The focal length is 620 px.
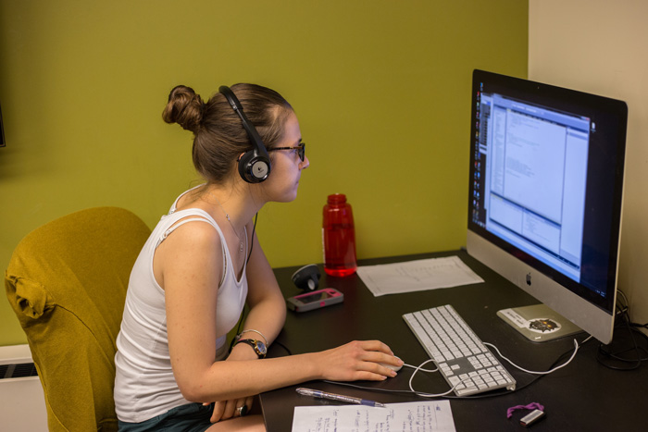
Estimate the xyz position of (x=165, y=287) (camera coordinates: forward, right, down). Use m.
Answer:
(1.20, -0.31, 0.14)

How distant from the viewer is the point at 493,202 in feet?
4.97

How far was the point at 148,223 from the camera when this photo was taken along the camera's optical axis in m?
1.84

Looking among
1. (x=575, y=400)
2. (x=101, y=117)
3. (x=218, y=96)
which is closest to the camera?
(x=575, y=400)

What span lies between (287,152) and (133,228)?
52 cm

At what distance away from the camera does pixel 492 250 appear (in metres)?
1.54

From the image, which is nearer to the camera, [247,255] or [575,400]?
[575,400]

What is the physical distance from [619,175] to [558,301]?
328mm

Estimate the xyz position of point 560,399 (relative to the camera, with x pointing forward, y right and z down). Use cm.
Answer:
(111, 43, 33)

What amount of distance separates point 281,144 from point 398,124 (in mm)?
663

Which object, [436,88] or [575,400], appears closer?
[575,400]

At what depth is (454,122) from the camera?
6.30 ft

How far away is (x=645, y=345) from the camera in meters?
1.28

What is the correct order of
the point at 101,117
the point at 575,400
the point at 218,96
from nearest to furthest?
the point at 575,400 → the point at 218,96 → the point at 101,117

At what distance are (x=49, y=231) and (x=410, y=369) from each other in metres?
0.85

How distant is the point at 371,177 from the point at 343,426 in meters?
0.98

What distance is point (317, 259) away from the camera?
77.4 inches

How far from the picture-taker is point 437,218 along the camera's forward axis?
2.00m

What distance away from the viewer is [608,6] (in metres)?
1.44

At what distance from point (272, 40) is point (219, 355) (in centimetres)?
89

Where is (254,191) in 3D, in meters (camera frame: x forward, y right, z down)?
(1.37, -0.15, -0.06)

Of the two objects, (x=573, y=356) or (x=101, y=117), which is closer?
(x=573, y=356)

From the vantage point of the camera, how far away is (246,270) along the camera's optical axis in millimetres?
1554
